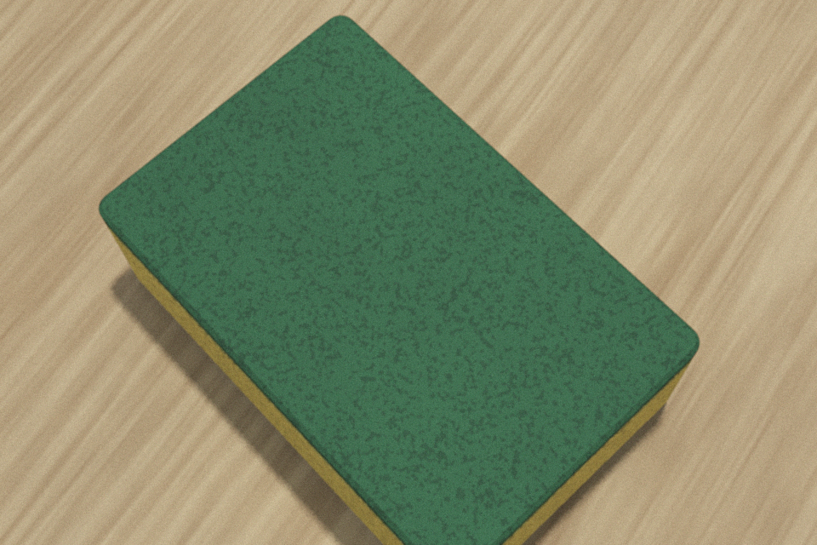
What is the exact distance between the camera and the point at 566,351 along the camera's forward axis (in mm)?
248

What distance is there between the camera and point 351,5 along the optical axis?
1.068 feet

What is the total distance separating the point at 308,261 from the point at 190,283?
2.5cm

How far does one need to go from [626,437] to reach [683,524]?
0.02 meters

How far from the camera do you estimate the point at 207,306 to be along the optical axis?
0.25m

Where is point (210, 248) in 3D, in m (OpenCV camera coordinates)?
(-0.041, -0.005, 0.258)

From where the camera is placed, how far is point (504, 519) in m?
0.23

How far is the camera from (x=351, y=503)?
264mm

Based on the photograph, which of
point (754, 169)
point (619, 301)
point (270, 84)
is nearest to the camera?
point (619, 301)

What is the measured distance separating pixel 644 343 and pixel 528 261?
0.096 ft

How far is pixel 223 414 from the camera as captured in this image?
28.4 centimetres

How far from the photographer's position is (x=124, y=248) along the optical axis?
26.9 cm

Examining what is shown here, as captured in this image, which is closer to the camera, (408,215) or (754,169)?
(408,215)

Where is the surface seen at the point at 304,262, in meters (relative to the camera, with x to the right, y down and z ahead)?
(-0.022, -0.002, 0.256)

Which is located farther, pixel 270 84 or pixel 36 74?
pixel 36 74

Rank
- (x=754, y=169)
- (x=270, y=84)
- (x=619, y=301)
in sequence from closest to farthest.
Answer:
(x=619, y=301) → (x=270, y=84) → (x=754, y=169)

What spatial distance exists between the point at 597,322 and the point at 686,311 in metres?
0.05

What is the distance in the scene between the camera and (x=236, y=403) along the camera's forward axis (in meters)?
0.28

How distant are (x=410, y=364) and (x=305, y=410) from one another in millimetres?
23

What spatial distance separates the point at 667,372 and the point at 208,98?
140mm

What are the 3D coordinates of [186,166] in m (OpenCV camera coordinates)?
(-0.048, -0.023, 0.266)

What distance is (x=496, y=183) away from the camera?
26.3 centimetres
